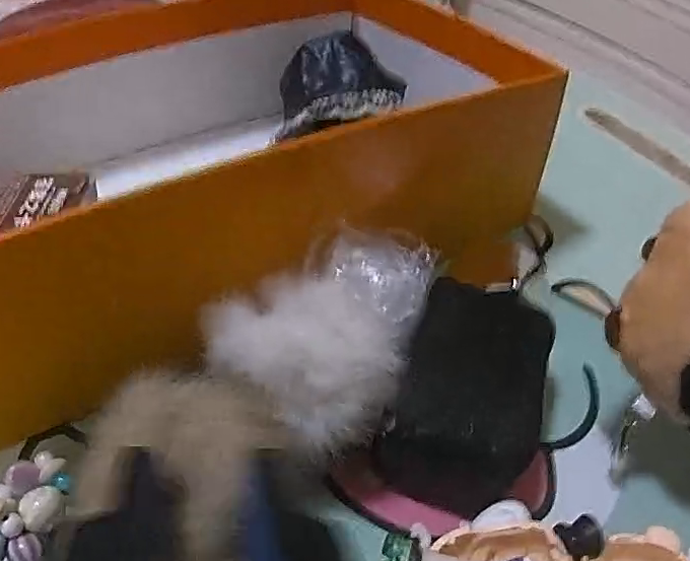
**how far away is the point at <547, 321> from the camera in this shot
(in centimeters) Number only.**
17.1

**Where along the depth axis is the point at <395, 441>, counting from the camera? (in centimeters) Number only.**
14.0

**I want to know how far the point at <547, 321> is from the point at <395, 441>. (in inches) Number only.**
2.4

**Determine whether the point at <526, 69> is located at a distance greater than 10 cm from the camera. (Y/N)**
Y

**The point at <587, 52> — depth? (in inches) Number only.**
35.4

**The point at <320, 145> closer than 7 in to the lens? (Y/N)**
Y

